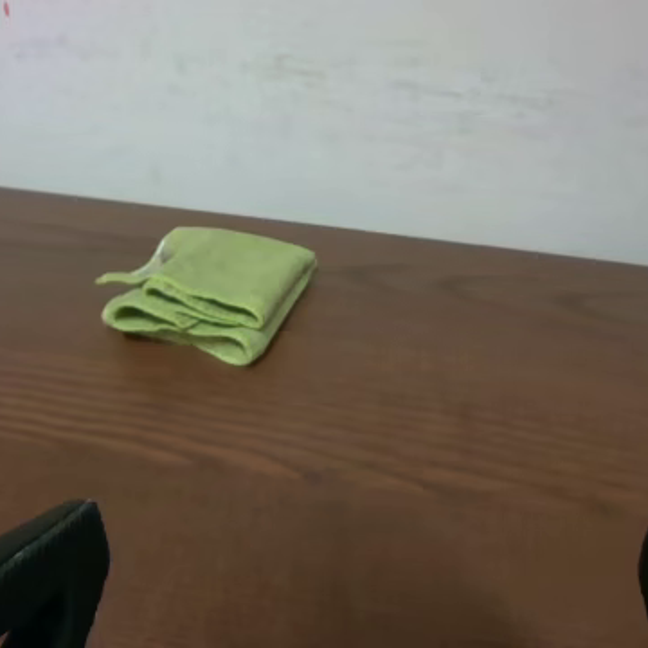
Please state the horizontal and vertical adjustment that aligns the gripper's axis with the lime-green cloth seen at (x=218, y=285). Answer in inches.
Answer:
4.3 inches to the left, 3.3 inches down.
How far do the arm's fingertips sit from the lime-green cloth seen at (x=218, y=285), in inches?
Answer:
Approx. 13.5 inches.
